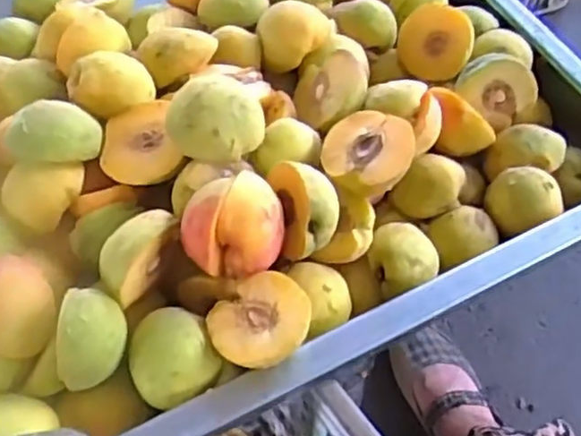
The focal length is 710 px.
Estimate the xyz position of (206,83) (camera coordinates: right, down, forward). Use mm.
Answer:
(-54, -86, 453)

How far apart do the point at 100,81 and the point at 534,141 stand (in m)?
0.319

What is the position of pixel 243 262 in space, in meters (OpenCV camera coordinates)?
(-0.028, 0.027, 0.423)

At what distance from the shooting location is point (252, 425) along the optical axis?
85.5 centimetres

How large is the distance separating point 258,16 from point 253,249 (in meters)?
0.250

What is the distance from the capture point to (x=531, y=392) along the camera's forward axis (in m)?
0.901

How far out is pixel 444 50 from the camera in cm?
57.8

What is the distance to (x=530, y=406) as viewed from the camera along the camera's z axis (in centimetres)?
89.4

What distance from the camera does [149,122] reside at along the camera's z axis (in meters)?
0.481

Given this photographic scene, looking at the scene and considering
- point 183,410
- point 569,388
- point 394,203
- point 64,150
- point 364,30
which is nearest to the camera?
point 183,410

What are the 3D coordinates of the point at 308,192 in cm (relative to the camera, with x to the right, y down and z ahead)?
(1.1, -1.6, 42.8)

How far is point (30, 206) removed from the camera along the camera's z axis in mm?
459

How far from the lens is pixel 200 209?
413 millimetres

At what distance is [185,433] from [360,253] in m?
0.157

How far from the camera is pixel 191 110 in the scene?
0.448m

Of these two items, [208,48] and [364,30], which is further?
[364,30]

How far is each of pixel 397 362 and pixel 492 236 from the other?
17.95 inches

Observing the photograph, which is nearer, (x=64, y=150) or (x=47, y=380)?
(x=47, y=380)

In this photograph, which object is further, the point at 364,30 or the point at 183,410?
the point at 364,30

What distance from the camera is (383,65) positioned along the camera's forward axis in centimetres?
60.6

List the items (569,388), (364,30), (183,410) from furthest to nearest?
(569,388) → (364,30) → (183,410)

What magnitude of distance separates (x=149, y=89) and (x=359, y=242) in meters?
0.189

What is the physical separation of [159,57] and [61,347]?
23.7 centimetres
